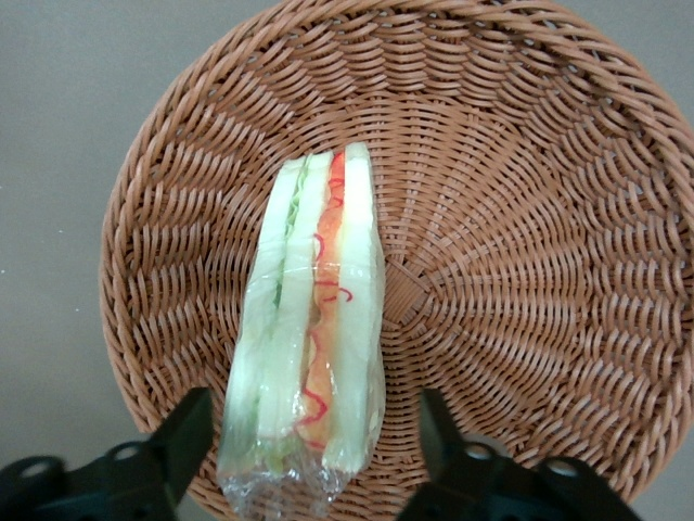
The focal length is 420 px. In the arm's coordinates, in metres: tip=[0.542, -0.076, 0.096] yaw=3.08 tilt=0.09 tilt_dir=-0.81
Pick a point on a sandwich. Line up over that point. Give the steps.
Sandwich: at (308, 365)
Going straight down, the gripper lands at: (318, 400)
Offset right in the image ≈ -0.001 m
Offset up in the image ≈ 0.020 m
Image right, in the arm's axes = (cos(yaw), sin(yaw)) = (cos(3.08), sin(3.08)) = (-0.998, 0.062)
Image up, in the arm's axes = (-sin(yaw), cos(yaw)) = (-0.062, -0.998)
Move = offset right × image right + offset up × image up = -0.001 × (-0.998, 0.062) + 0.020 × (-0.062, -0.998) = (0.000, -0.020) m
Target = tip + move = (0.542, -0.076) + (0.000, -0.020) = (0.542, -0.096) m
Length of the move = √(0.000² + (-0.020)²) = 0.02000 m
Lined up before moving (within 0.02 m)? 0.02000 ≥ 0.02, so no
